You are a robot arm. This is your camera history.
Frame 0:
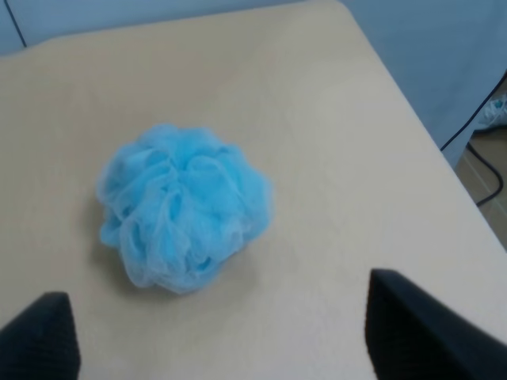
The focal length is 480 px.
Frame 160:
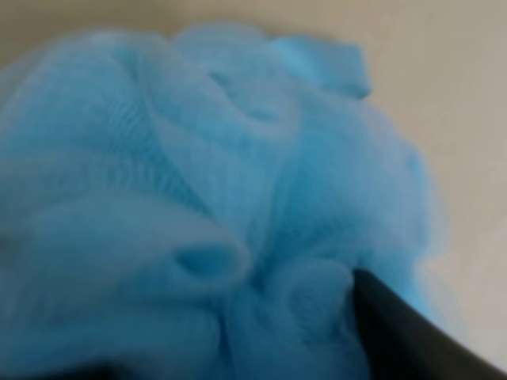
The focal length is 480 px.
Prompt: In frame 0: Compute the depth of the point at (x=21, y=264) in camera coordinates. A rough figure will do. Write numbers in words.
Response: Four hundred twenty-nine millimetres

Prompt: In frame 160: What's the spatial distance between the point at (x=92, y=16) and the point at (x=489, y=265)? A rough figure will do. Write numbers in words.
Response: One hundred seventy-three millimetres

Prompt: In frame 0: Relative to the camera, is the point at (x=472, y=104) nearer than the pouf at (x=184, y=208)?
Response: No

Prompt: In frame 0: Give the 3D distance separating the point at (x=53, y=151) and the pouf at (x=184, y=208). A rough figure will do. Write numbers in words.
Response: Two hundred twenty-seven millimetres

